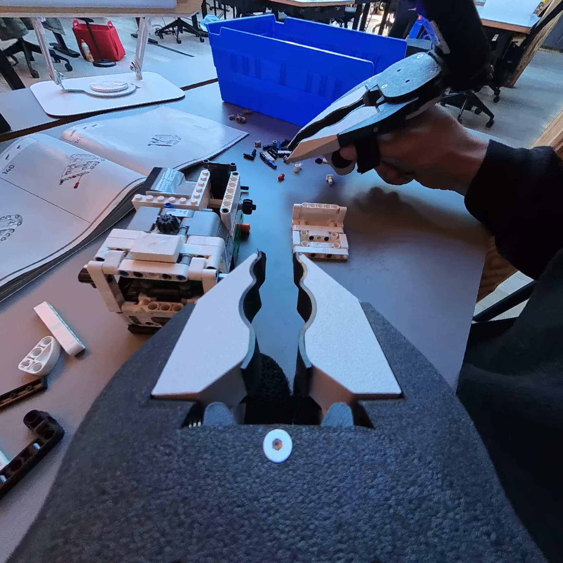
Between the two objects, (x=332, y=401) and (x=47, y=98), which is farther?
(x=47, y=98)

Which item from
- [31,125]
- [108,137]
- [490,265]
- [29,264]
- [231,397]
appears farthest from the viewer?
[490,265]

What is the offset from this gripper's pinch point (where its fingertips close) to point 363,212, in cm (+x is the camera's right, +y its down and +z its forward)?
(9.9, -6.9, 13.2)

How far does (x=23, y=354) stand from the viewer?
16.2 centimetres

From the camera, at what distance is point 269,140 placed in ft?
1.23

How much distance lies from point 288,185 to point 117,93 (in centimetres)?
37.8

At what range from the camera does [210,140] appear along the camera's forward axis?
13.98 inches

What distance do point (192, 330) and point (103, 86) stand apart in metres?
0.58

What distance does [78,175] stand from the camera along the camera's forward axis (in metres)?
0.25

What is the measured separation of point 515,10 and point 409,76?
3908mm

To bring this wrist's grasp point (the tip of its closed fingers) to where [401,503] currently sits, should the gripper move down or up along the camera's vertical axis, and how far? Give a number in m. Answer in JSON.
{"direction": "down", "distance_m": 0.054}

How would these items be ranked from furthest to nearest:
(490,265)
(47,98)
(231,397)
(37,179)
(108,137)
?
(490,265), (47,98), (108,137), (37,179), (231,397)

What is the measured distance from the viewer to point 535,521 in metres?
0.12

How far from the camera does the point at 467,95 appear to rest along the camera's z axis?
2491 millimetres

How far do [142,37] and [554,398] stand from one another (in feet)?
2.22

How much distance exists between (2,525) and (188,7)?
603 mm

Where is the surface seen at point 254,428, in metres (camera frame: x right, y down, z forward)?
(-0.006, 0.033, 0.052)

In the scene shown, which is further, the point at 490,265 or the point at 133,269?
the point at 490,265

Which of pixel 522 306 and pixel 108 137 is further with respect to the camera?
pixel 522 306

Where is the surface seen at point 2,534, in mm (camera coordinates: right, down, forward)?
(-135, 122, 114)

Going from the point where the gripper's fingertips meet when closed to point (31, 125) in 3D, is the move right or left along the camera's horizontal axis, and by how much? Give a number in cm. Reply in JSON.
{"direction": "left", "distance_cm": 36.5}

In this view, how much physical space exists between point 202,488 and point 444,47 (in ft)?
1.05

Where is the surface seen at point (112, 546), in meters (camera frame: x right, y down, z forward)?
(-0.027, 0.042, 0.038)

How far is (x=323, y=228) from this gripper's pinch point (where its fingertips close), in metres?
0.12

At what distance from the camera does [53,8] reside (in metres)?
0.29

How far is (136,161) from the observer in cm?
28.9

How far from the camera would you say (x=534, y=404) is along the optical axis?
13.8 centimetres
